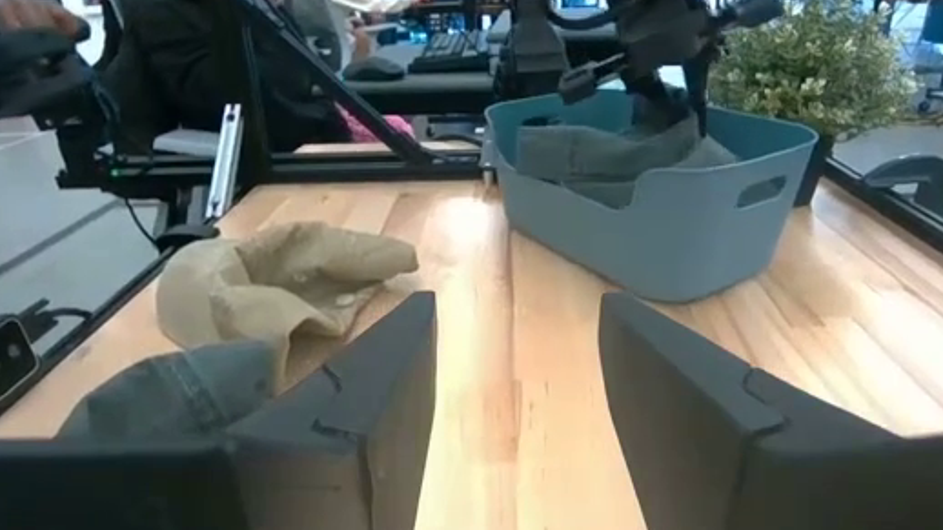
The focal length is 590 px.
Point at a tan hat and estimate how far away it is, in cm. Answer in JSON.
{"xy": [237, 294], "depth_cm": 40.7}
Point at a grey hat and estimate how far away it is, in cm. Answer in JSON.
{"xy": [179, 394], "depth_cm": 32.3}
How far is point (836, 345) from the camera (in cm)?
41.9
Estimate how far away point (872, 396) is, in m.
0.37
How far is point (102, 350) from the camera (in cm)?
44.4
